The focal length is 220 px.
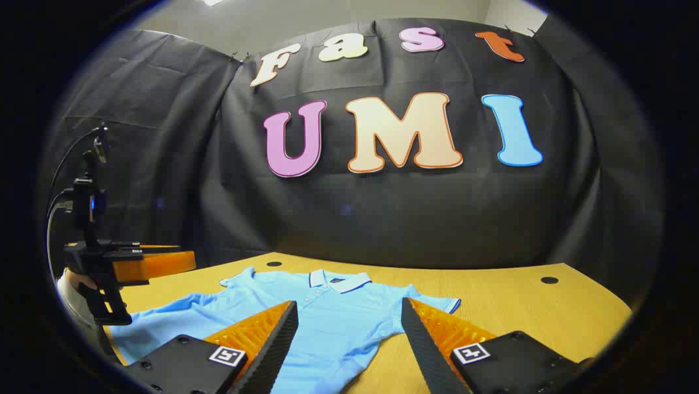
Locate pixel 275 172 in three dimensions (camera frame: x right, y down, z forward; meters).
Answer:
(-0.286, -0.113, 0.778)

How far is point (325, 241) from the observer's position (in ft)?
2.43

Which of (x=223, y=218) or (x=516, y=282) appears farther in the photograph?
(x=223, y=218)

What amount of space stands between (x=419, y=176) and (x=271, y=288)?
55.1cm

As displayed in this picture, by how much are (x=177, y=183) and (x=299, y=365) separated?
0.96 m

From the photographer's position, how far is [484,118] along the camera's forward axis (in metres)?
0.55

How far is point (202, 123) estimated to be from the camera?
33.01 inches

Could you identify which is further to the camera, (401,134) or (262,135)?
(262,135)

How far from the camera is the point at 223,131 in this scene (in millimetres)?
889

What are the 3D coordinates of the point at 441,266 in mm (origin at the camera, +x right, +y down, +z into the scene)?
(296, 250, 598)

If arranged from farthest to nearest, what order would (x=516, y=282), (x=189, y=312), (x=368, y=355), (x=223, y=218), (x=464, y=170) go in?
(x=223, y=218)
(x=464, y=170)
(x=516, y=282)
(x=189, y=312)
(x=368, y=355)

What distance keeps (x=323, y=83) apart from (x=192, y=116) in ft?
2.24

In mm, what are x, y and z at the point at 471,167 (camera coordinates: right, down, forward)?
(371, -108, 562)

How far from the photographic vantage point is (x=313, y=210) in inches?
29.37

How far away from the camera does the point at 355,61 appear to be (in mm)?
733

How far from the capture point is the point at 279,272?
563 mm

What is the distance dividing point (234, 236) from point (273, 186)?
31.8cm

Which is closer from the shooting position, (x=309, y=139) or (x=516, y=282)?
(x=516, y=282)

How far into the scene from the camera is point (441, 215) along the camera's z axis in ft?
1.96

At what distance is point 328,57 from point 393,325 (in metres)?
1.12

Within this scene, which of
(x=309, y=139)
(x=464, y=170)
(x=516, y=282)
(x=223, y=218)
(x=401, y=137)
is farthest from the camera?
(x=223, y=218)

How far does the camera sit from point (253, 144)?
2.713 feet

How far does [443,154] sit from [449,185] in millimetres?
110
